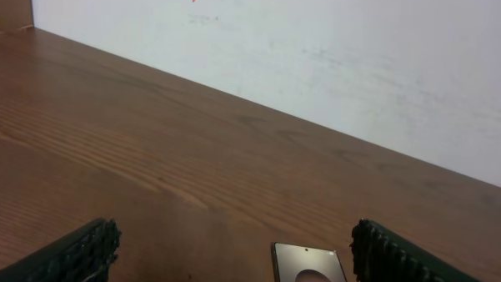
[request] Checking alignment with the phone located at (307,267): does the arm go left or right?
[reply] Right, no doubt.
[request] How far forward of the tool tip is the phone located at (307,267), along the tool axis? (Unit: centimeters)
[reply] It's 12 cm.
[request] Which direction, up or down in its own view, must the hand go to point right at the phone located at (307,267)?
[reply] In the picture, down.
